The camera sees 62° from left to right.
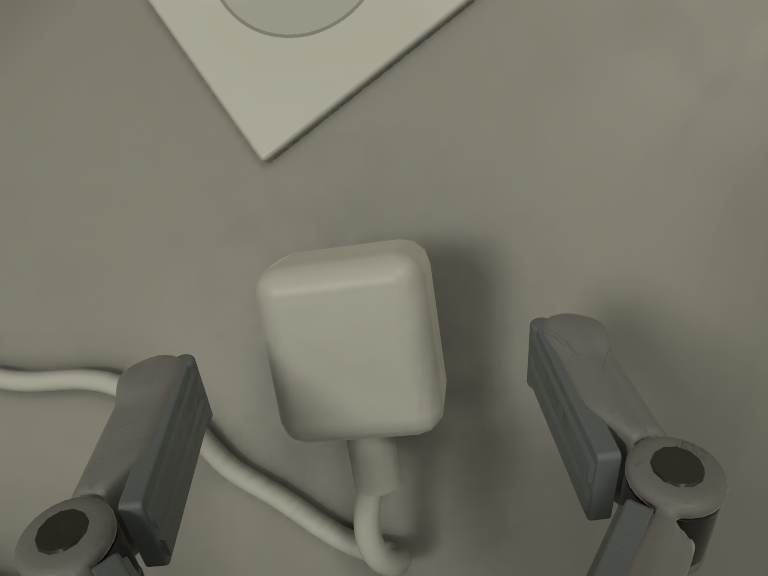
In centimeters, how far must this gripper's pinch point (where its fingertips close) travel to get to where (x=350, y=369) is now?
1.0

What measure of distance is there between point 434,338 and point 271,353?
0.111ft

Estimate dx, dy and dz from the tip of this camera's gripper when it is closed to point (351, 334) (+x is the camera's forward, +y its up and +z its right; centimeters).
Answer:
(0.7, 0.7, -0.3)

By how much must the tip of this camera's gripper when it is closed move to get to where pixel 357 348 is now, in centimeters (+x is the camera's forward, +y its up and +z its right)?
(0.8, 0.5, -0.2)

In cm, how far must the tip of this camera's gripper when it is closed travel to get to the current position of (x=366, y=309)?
1.4

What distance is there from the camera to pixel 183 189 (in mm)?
179

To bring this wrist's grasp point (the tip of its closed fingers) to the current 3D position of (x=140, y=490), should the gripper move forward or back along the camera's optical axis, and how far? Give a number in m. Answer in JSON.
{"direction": "back", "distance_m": 0.028}

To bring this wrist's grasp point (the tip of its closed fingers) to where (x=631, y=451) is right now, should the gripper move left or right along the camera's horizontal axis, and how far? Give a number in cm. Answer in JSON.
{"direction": "right", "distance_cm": 3.8}

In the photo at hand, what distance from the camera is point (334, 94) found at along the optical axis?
0.17 metres

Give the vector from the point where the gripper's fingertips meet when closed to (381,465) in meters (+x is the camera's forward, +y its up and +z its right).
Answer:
(0.020, -0.022, 0.003)

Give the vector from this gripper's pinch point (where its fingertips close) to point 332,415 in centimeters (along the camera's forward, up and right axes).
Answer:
(1.2, -1.0, -0.7)

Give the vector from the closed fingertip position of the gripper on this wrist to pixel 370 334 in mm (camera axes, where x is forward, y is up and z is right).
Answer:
(7, 7, 1)

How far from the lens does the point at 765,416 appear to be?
6.00 inches

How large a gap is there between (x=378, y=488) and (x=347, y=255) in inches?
2.06

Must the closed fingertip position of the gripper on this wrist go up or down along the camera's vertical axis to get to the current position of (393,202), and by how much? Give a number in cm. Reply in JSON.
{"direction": "up", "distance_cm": 3.9}

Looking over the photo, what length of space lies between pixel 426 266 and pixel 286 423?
0.146 ft

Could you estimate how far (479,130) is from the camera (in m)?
0.17

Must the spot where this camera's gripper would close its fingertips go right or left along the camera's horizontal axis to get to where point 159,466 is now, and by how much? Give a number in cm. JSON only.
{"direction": "left", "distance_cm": 3.1}

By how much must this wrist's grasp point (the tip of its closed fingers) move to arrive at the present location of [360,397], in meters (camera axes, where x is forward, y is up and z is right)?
(0.010, -0.006, -0.002)

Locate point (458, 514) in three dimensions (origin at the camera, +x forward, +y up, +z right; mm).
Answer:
(164, -59, 19)
